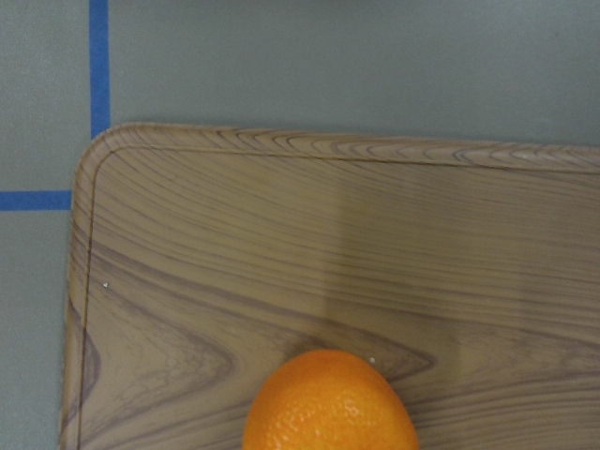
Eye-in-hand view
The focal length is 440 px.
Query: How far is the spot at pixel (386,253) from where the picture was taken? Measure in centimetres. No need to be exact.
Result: 22
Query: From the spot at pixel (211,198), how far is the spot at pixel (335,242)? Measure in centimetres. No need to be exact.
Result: 7
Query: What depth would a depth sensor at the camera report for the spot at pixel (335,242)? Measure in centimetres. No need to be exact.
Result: 22
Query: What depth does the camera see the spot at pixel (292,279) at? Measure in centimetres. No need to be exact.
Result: 22
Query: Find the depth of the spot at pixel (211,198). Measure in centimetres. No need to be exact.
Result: 22
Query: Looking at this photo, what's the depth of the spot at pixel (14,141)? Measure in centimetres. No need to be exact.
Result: 23
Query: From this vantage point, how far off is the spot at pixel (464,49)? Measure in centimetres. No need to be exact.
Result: 22
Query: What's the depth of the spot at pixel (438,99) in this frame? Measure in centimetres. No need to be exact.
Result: 22
